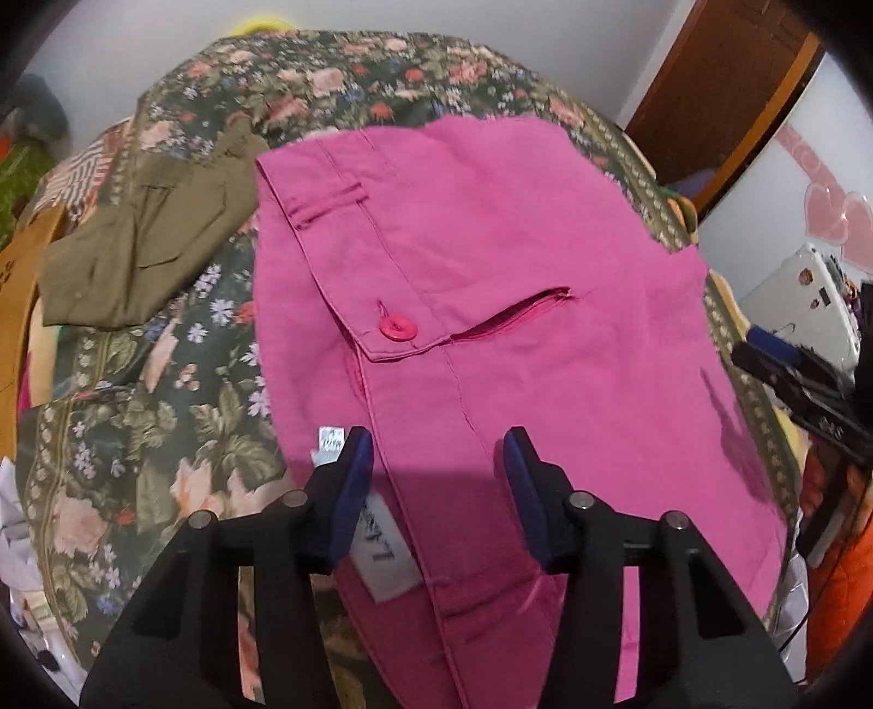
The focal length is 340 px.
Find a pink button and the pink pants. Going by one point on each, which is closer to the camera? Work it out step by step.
Pink button: at (397, 329), depth ≈ 14.7 cm
Pink pants: at (491, 262), depth ≈ 18.9 cm
Compare the depths: 14.7 < 18.9
Answer: pink button
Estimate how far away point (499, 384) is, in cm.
15.7
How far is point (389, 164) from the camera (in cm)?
19.8
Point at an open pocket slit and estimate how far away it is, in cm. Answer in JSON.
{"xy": [513, 317], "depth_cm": 17.7}
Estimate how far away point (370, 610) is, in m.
0.08
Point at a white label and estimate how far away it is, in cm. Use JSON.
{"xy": [382, 551], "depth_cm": 9.4}
